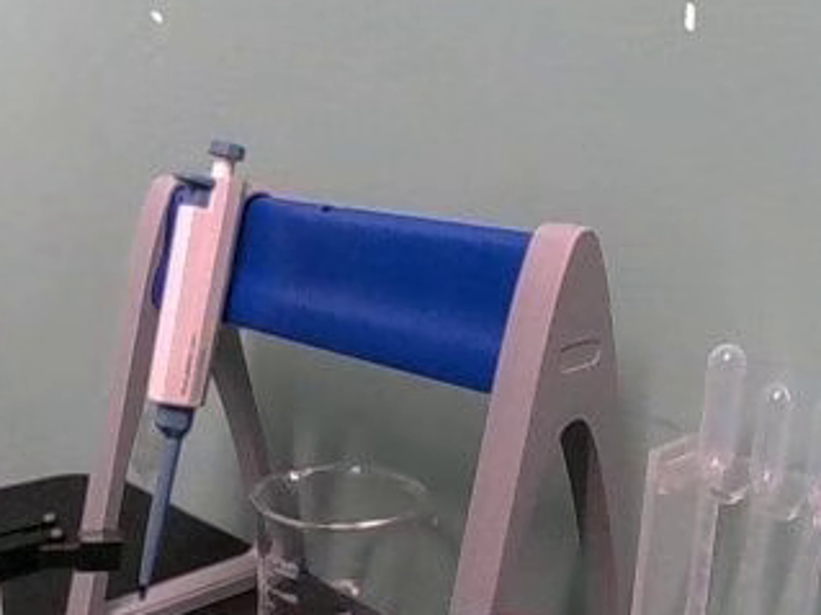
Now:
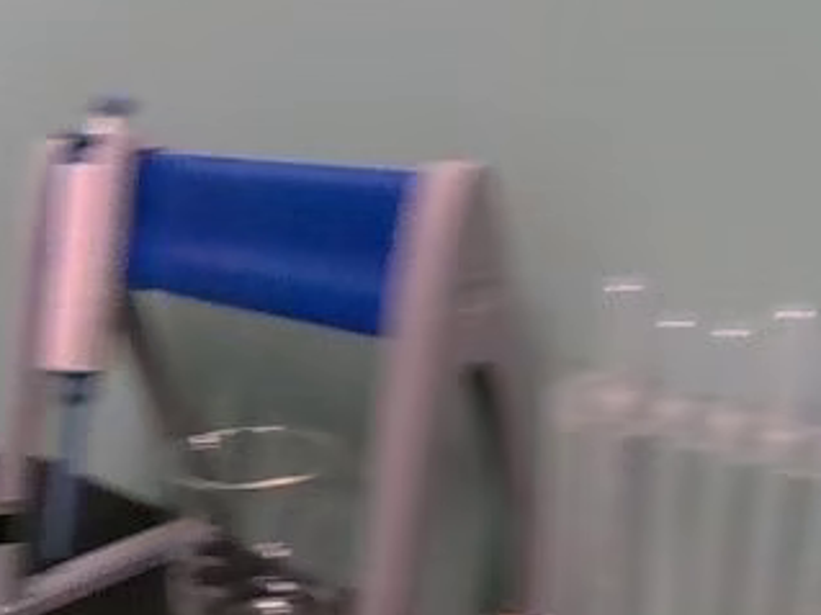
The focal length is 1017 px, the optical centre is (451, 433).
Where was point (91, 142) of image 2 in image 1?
[206, 185]
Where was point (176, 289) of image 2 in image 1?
[280, 332]
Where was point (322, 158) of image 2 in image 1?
[425, 210]
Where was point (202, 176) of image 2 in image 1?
[312, 225]
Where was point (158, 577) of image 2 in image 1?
[240, 609]
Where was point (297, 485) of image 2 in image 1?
[379, 527]
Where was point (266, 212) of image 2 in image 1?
[374, 263]
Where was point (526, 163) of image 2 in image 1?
[628, 226]
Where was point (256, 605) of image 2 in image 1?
out of view
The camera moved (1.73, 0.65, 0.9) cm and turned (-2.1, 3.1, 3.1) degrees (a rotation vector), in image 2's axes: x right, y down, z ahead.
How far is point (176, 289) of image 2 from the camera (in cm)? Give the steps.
Match in image 1: (280, 332)
Lens distortion: small
Without the rotation = (280, 332) rotated by (2.1, -3.1, -3.1) degrees = (216, 304)
Parallax in x = 216 − 176 = 40 px
Pixels from centre = 216 − 451 = -235 px
Depth = (focal length × move right − pixels from centre × move ahead) / parallax = (1017 × 1.73 − (-235) × 0.9) / 40 = (1759.41 − (-211.5)) / 40 = 1970.91 / 40 = 49.3 cm
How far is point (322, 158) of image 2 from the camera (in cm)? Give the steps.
Match in image 1: (425, 210)
Lens distortion: small
Without the rotation = (425, 210) rotated by (2.1, -3.1, -3.1) degrees = (356, 173)
Parallax in x = 356 − 322 = 34 px
Pixels from centre = 356 − 451 = -95 px
Depth = (focal length × move right − pixels from centre × move ahead) / parallax = (1017 × 1.73 − (-95) × 0.9) / 34 = (1759.41 − (-85.5)) / 34 = 1844.91 / 34 = 54.3 cm
